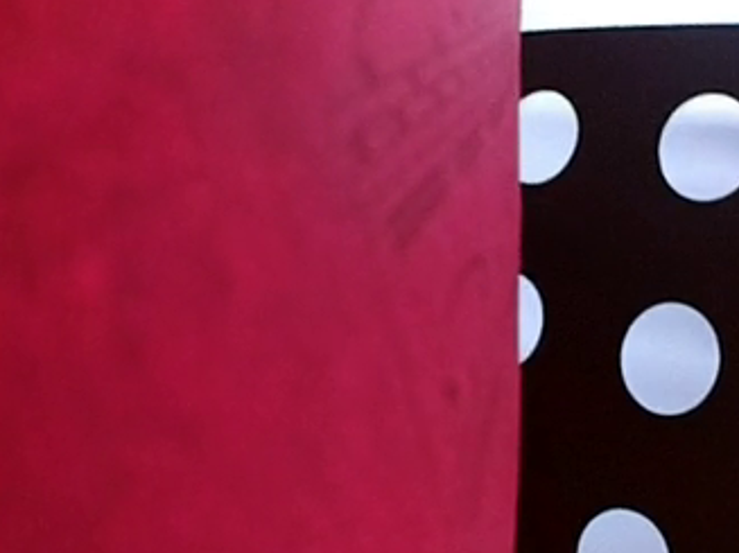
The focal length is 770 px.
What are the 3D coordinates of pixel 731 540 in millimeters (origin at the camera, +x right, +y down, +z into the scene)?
(65, 49, 124)

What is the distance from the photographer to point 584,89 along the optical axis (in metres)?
0.161

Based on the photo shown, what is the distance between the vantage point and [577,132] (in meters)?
0.161

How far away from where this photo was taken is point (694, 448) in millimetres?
132

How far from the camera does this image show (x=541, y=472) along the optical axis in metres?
0.156

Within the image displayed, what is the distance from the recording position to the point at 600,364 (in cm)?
15.0

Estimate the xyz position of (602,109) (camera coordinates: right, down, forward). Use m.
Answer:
(0.049, -0.036, 0.157)

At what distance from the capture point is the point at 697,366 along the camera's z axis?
134 millimetres

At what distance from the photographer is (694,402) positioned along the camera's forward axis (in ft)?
0.437

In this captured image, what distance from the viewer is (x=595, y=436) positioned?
0.488ft

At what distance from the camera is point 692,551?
0.424 ft
